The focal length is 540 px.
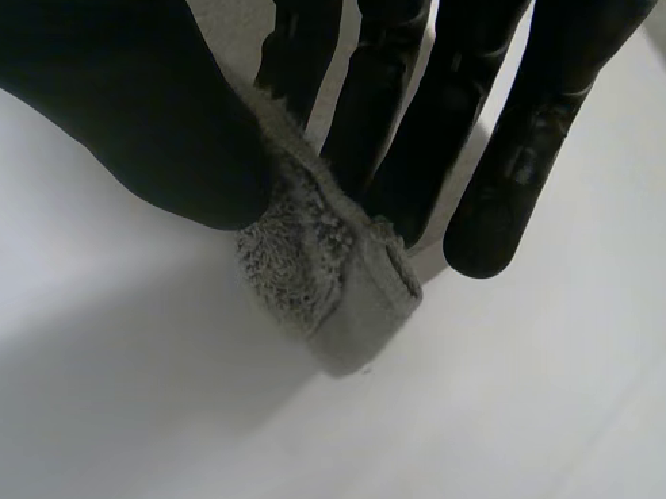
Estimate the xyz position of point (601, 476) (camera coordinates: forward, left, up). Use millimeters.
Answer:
(355, -179, -152)

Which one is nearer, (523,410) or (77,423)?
(77,423)

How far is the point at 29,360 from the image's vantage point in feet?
0.675

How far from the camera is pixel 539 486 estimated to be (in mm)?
325

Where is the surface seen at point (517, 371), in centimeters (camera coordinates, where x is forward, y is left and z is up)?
(34.4, -11.9, -7.8)

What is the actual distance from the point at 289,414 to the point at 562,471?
0.647 ft

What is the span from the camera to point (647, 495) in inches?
14.72

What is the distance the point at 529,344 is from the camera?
0.357m

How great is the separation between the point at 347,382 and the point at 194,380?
0.081 metres

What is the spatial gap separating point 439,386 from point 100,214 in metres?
0.203

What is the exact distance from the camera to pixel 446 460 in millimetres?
295

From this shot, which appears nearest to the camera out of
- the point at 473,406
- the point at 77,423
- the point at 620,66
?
the point at 77,423

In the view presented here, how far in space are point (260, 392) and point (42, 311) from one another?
0.332ft

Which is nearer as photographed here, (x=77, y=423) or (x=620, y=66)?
(x=77, y=423)

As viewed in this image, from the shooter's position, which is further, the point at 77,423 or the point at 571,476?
the point at 571,476

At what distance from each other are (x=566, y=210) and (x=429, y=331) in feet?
0.632

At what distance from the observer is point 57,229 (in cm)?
22.1

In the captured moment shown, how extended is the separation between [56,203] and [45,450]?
0.332ft

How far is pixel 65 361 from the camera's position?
21.2 cm

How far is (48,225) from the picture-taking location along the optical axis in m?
0.220

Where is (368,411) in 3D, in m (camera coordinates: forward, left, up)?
(0.278, -0.019, -0.085)

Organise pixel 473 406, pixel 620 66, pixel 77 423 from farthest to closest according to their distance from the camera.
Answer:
pixel 620 66
pixel 473 406
pixel 77 423

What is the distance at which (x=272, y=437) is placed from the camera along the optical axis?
0.812 ft
